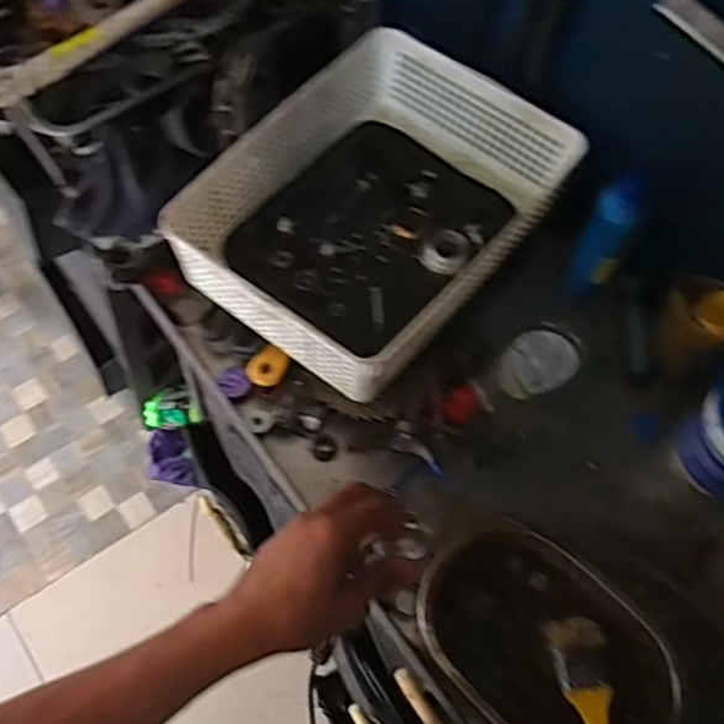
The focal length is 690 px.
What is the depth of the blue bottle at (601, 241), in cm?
65.4
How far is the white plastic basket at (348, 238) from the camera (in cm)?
66.2
